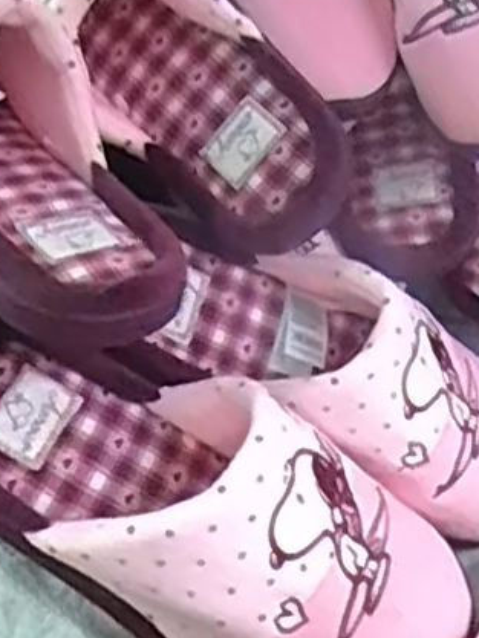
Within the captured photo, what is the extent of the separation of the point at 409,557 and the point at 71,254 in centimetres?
18.0

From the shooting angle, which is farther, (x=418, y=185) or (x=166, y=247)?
(x=418, y=185)

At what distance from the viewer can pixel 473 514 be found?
0.435 meters

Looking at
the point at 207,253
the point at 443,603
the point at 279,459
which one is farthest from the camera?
the point at 207,253

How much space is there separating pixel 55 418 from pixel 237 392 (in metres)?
0.072

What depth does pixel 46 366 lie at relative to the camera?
1.286ft

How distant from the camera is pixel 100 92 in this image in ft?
1.512

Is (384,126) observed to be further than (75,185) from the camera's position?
Yes

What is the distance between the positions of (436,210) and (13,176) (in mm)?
218

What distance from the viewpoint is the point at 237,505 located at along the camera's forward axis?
0.342 m

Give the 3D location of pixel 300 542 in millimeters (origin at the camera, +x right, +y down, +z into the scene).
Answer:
(22, 81, 355)

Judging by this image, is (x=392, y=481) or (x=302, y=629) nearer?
(x=302, y=629)

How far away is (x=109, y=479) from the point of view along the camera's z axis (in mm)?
382

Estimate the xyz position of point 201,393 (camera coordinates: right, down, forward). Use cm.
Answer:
(-1.5, 3.0, 39.2)

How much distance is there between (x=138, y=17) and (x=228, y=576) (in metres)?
0.260

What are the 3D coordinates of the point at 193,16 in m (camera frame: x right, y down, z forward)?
(-0.021, -0.137, 0.433)

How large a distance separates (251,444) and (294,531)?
3.6 cm

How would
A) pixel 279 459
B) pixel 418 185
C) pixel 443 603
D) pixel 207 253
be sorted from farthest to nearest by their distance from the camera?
pixel 418 185 > pixel 207 253 > pixel 443 603 > pixel 279 459

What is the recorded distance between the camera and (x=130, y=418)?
0.396 m

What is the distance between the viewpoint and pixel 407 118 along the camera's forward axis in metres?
0.517

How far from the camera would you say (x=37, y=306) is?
0.342 metres

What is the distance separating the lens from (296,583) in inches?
13.99

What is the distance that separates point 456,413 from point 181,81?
19.6 centimetres
